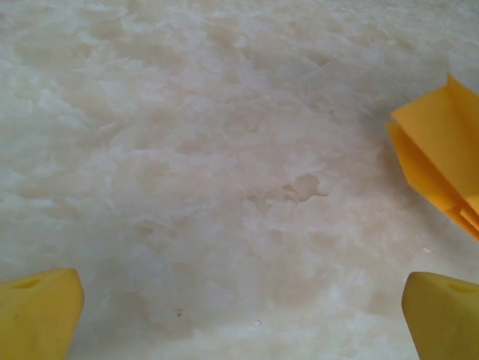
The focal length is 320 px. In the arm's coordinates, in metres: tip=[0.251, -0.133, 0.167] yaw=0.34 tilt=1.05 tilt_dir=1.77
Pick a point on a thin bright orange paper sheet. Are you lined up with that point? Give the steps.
Thin bright orange paper sheet: pixel (447, 134)
Going straight down, the gripper lands at: (187, 339)
Offset right in the image: about 0.201 m
Offset up in the image: about 0.156 m
Image right, in the arm's axes = (cos(yaw), sin(yaw)) = (cos(0.34), sin(0.34)) = (0.943, 0.333)
Image up, in the arm's axes = (-sin(yaw), cos(yaw)) = (-0.333, 0.943)
Move = offset right * image right + offset up * image up = 0.201 * (0.943, 0.333) + 0.156 * (-0.333, 0.943) = (0.138, 0.214) m
Goal = tip + move = (0.251, -0.133) + (0.138, 0.214) = (0.389, 0.081) m
Length of the move = sqrt(0.138^2 + 0.214^2) = 0.255 m
Lined up (within 0.02 m)? 0.255 >= 0.02, so no
